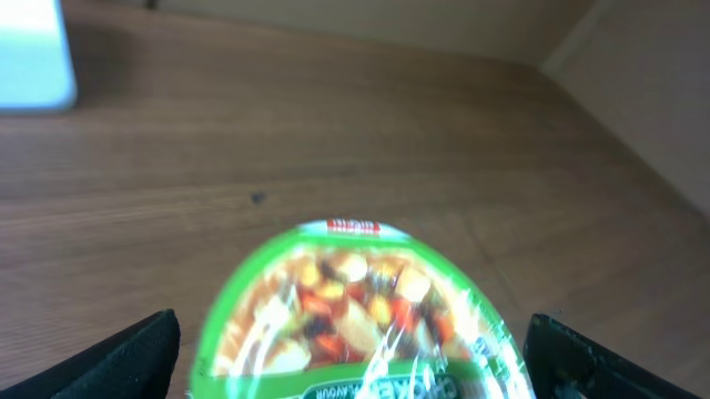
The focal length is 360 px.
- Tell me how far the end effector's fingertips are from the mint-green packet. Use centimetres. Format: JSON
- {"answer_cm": 0.3}
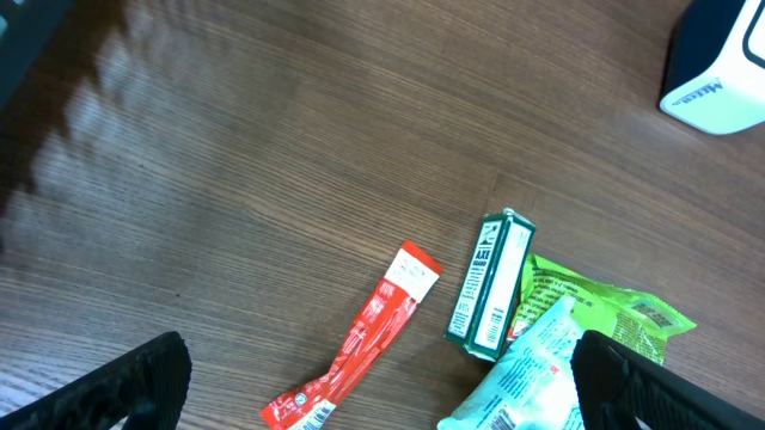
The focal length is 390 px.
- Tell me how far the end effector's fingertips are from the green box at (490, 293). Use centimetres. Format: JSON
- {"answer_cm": 17.3}
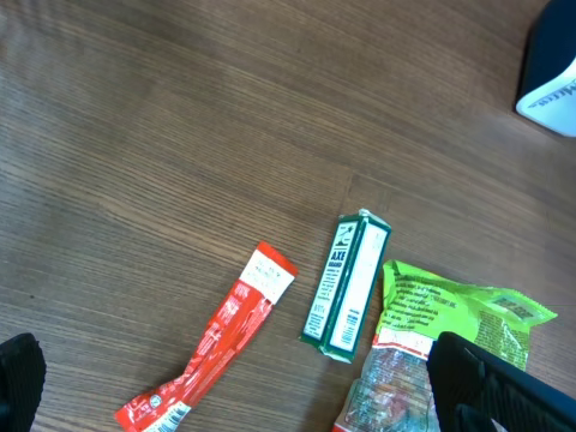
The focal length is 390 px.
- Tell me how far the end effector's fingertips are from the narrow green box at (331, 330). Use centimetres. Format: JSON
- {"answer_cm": 17.4}
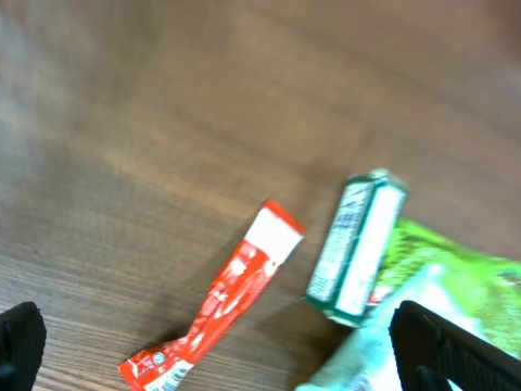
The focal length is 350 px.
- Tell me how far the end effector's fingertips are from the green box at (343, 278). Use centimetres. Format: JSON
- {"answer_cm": 14.9}
